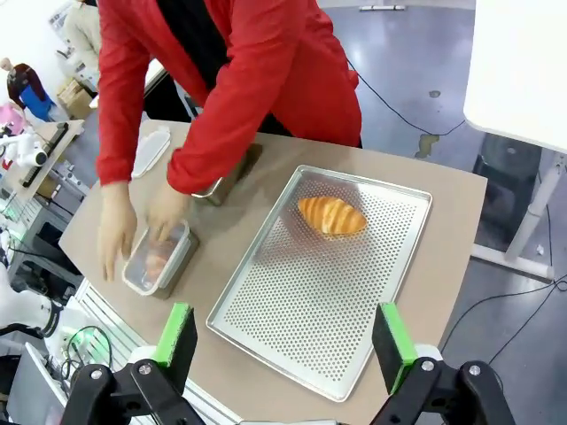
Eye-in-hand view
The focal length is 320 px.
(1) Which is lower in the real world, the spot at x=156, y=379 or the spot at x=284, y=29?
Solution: The spot at x=284, y=29 is lower.
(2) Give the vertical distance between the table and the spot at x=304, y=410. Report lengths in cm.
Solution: It's 0.0 centimetres up.
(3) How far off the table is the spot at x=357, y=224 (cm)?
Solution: It's 2.7 centimetres up.
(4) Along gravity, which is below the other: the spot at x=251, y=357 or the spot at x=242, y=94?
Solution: The spot at x=251, y=357 is lower.
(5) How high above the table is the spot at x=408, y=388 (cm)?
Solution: Its height is 43.2 centimetres.
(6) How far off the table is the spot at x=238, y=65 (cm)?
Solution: Its height is 31.1 centimetres.
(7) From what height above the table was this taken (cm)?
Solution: The camera is at 53.3 centimetres.
